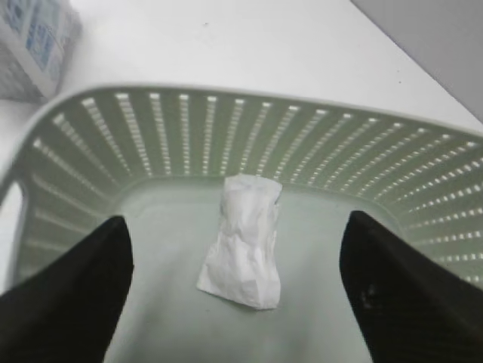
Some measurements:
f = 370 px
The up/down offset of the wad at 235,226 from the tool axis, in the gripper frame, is 1.4 inches down.
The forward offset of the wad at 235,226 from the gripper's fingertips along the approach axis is 2.6 inches.
